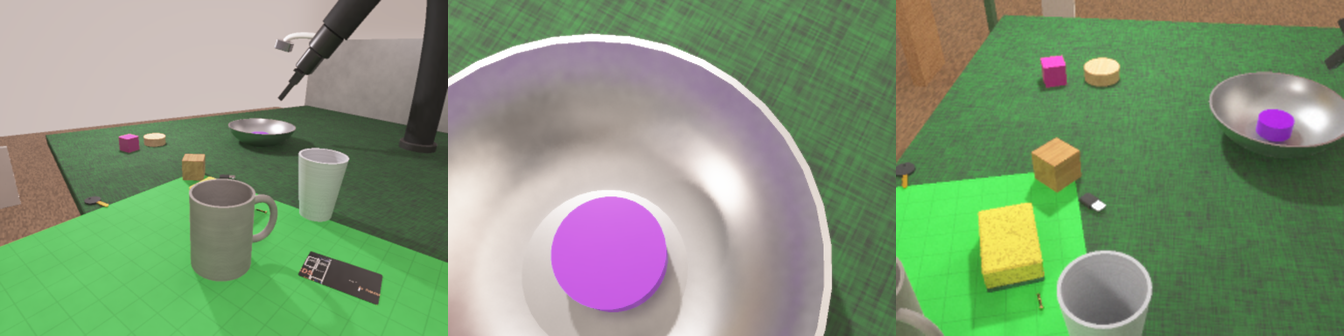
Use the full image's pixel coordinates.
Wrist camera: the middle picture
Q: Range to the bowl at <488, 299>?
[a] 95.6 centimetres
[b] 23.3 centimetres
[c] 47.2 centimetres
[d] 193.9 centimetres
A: [b]
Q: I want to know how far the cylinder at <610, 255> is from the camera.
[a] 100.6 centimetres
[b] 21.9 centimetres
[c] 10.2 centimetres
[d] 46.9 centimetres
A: [b]
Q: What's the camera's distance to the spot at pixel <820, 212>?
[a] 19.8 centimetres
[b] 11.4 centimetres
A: [a]
